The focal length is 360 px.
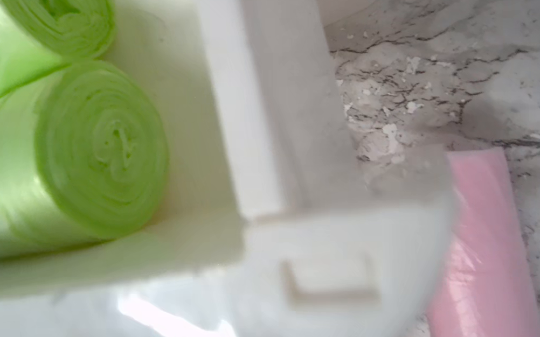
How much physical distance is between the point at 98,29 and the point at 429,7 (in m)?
0.205

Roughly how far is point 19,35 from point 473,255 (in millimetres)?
209

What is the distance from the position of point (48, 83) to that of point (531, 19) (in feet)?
0.816

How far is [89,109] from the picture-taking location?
93 millimetres

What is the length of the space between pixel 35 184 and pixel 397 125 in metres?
0.216

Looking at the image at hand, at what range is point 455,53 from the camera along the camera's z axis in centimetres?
23.0

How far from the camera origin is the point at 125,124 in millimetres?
102

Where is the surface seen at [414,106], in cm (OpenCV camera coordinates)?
(9.1, -3.9, 24.1)

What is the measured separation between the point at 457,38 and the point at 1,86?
0.241m

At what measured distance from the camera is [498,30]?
0.221 metres

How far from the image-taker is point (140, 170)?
0.105 m

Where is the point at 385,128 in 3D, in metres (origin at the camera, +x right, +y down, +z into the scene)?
(0.075, -0.026, 0.248)

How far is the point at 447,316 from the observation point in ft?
0.665

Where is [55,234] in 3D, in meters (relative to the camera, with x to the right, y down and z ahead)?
(-0.055, 0.015, 0.089)

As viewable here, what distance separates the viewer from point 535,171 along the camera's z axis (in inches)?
8.69

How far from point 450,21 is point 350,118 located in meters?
0.082

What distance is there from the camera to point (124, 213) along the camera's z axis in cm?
9.8

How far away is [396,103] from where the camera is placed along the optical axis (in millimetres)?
245
